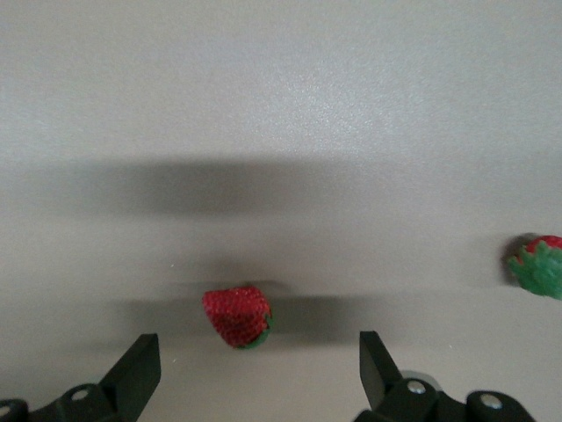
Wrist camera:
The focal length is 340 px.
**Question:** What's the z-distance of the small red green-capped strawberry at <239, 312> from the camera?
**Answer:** I'd estimate 177 millimetres.

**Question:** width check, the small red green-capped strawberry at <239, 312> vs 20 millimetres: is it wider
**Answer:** yes

